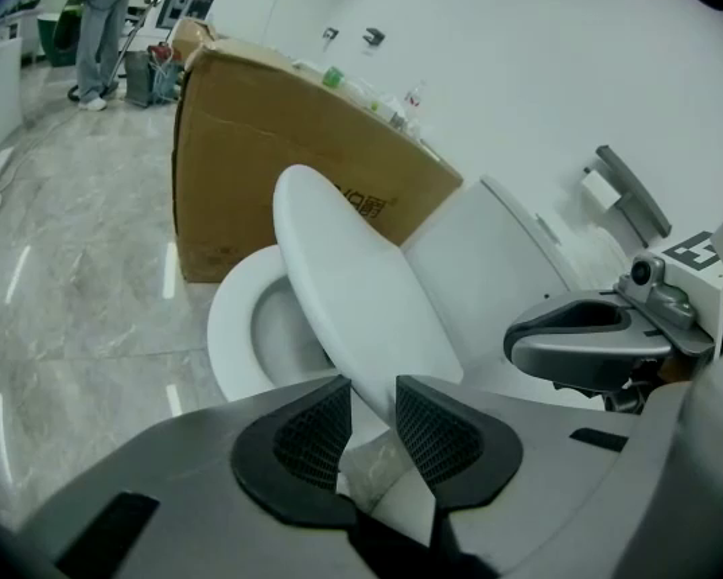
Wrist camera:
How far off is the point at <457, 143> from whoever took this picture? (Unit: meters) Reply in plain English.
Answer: From the lens, the point at <457, 143> is about 0.637 m away.
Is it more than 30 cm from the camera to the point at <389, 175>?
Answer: Yes.
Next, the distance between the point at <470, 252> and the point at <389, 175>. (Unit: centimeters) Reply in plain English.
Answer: The distance from the point at <470, 252> to the point at <389, 175> is 30.8 cm.
